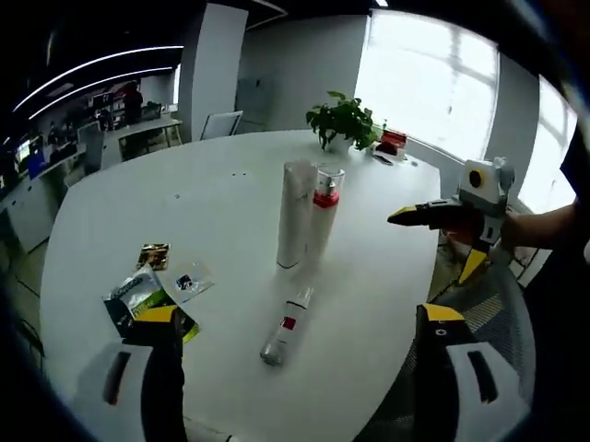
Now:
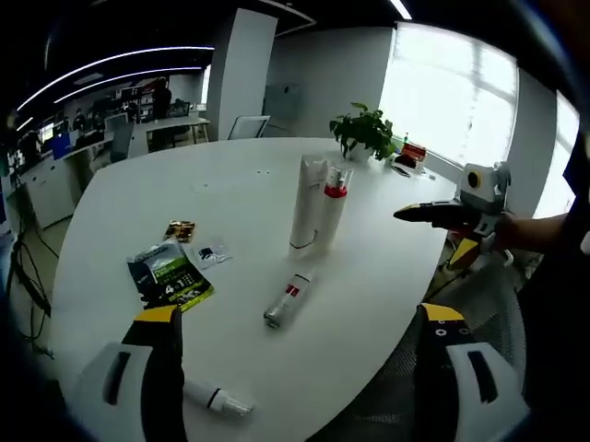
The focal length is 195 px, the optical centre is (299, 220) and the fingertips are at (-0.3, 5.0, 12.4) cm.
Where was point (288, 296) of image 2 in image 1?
[284, 330]
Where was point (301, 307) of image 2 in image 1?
[299, 339]
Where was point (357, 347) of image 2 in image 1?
[363, 374]
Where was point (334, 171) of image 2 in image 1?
[322, 177]
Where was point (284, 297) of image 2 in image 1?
[279, 331]
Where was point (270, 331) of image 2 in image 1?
[269, 370]
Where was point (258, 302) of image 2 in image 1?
[250, 338]
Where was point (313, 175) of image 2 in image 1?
[300, 185]
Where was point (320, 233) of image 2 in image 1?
[310, 247]
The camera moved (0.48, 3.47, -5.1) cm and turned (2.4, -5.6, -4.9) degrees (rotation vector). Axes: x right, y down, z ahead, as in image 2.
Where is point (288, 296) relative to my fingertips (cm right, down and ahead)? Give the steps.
Same point in image 1: (284, 330)
Lens distortion: too large to triangulate
Estimated depth ≈ 24.7 cm
Right of the camera ≈ -1.5 cm
Down from the camera ≈ 10.2 cm
Offset = (right, down, depth) - fingertips = (-1.5, 10.2, 24.7) - (-0.3, 5.0, 12.4) = (-1.2, 5.2, 12.3) cm
Between the fingers? no
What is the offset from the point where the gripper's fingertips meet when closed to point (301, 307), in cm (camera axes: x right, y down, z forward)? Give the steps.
Same point in image 1: (299, 339)
Lens distortion: too large to triangulate
Estimated depth ≈ 26.7 cm
Right of the camera ≈ 0.4 cm
Down from the camera ≈ 12.8 cm
Offset = (right, down, depth) - fingertips = (0.4, 12.8, 26.7) - (-0.3, 5.0, 12.4) = (0.7, 7.8, 14.3) cm
Between the fingers? no
